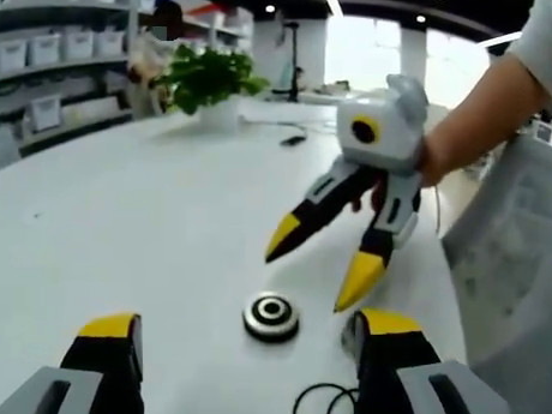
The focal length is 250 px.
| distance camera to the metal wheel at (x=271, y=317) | 175 millimetres. |
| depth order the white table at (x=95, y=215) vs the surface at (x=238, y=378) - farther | The white table at (x=95, y=215). |
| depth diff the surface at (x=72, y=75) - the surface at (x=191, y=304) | 1505 millimetres. |
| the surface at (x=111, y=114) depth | 2008 millimetres. |
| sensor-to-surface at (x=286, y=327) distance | 172 millimetres. |
